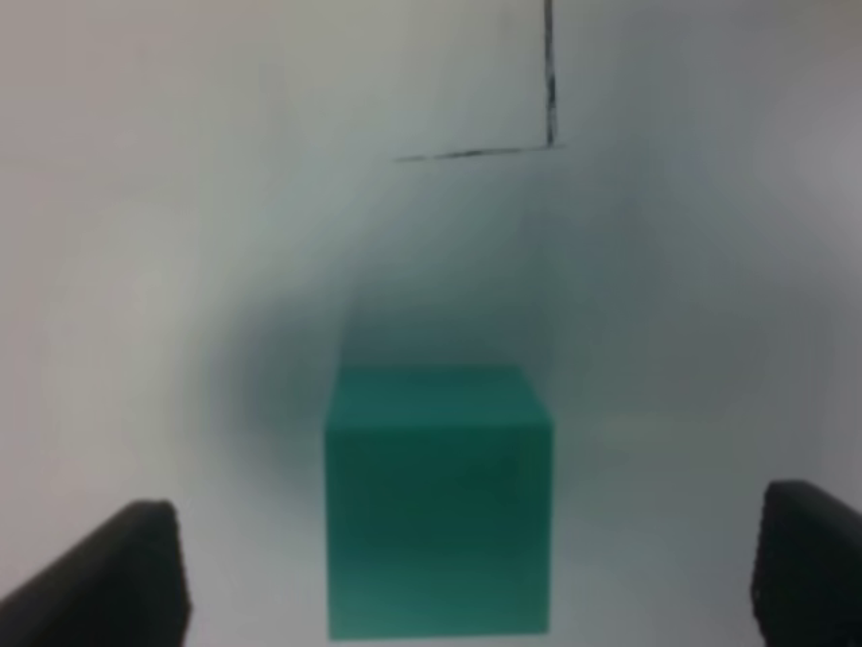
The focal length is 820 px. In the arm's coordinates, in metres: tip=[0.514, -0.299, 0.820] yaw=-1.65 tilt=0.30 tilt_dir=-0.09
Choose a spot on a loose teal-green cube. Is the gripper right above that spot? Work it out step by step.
Loose teal-green cube: pixel (437, 499)
Where the gripper would land: (444, 490)
Error right in the picture ≈ -0.001 m
Error up in the picture ≈ -0.002 m
Picture right, in the arm's axes = (cos(yaw), sin(yaw)) = (cos(-1.65), sin(-1.65)) = (-0.079, -0.997)
Picture up, in the arm's axes = (-sin(yaw), cos(yaw)) = (0.997, -0.079)
Move = error right × picture right + error up × picture up = -0.001 × (-0.079, -0.997) + (-0.002) × (0.997, -0.079) = (-0.002, 0.001) m
Target = tip + move = (0.514, -0.299) + (-0.002, 0.001) = (0.512, -0.298) m
Distance to move = √((-0.002)² + 0.001²) = 0.002 m
Lined up (within 0.02 m)? 0.002 < 0.02, so yes
